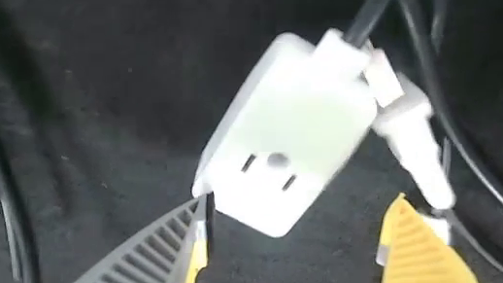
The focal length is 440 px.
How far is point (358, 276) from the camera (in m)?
0.156
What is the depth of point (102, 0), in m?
0.115
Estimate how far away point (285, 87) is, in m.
0.105
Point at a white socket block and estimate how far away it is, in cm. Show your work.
Location: (301, 112)
Edges: (234, 218), (346, 44)
Size in the image = √((346 − 234)² + (218 − 44)²) = 207 px
True size ≈ 5.4 cm
Depth = focal length × true size / size in the image = 440 × 5.4 / 207 = 11.5 cm
